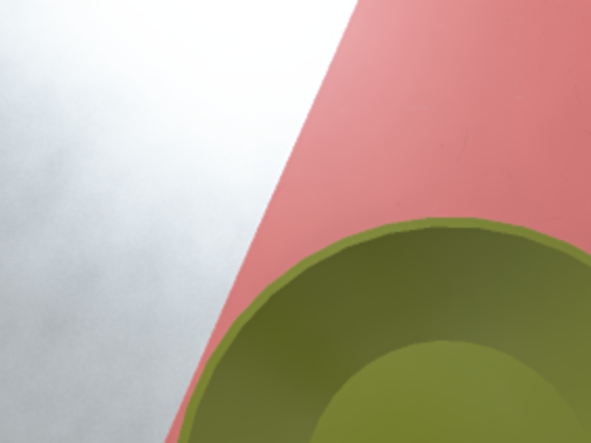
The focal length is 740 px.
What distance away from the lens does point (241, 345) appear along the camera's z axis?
0.213 meters

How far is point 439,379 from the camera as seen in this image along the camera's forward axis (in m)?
0.219

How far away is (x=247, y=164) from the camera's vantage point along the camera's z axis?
0.254 meters

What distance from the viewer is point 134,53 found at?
0.272 meters

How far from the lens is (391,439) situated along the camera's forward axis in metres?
0.217

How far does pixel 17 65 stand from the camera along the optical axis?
0.278 m

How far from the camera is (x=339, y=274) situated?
8.51 inches

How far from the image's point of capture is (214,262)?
0.246 metres

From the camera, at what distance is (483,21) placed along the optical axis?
0.826 ft
